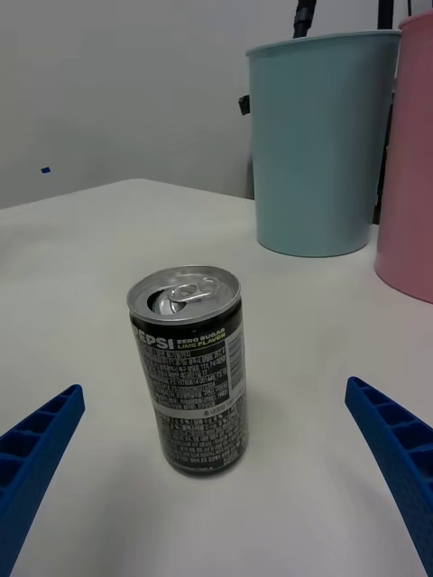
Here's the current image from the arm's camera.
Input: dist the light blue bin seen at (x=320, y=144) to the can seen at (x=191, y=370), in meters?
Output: 0.304m
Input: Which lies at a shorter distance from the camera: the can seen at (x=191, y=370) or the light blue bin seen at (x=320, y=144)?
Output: the can
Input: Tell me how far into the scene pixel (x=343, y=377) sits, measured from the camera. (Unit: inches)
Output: 9.7in
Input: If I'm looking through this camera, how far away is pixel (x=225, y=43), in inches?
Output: 62.9in
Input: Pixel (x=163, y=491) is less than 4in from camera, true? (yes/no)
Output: no
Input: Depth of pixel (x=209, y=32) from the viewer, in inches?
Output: 60.4in
